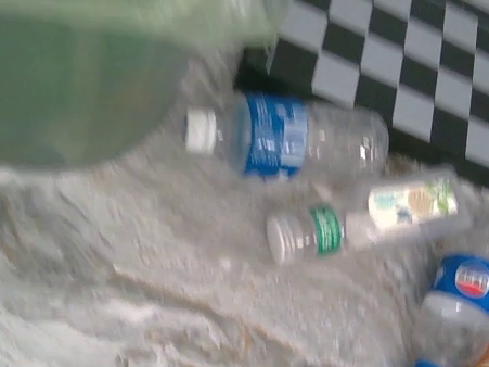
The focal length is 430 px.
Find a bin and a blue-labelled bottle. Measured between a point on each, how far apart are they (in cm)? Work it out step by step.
Bin: at (25, 91), depth ≈ 20.5 cm
Blue-labelled bottle: at (269, 135), depth ≈ 31.0 cm
Offset in the image plane ≈ 12.3 cm
Depth offset = 31.0 - 20.5 = 10.5 cm
Straight-line distance = sqrt(offset in the image plane^2 + depth offset^2) = sqrt(12.3^2 + 10.5^2) = 16.2 cm
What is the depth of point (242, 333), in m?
0.334
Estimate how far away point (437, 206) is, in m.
0.338
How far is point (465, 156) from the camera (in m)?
0.390
